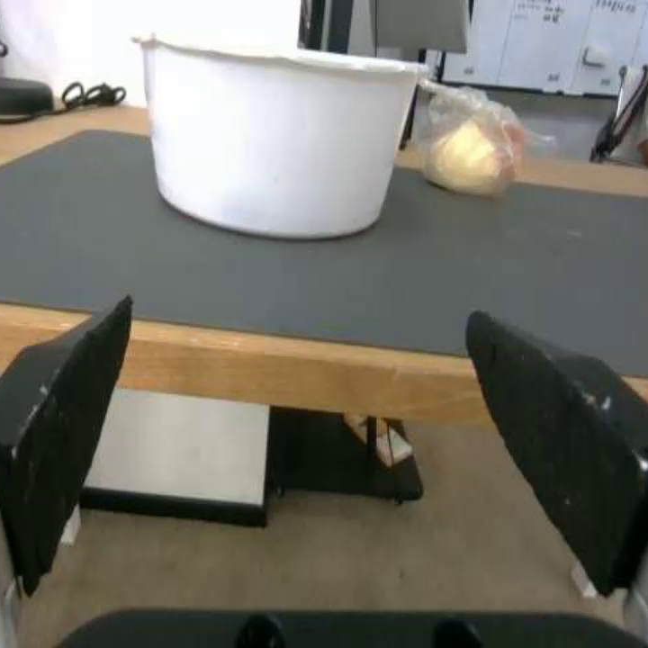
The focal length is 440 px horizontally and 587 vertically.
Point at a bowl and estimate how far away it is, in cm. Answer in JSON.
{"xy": [277, 145], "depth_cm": 28.0}
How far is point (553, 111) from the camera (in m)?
2.83
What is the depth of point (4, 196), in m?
0.34
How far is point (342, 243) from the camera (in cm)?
32.5
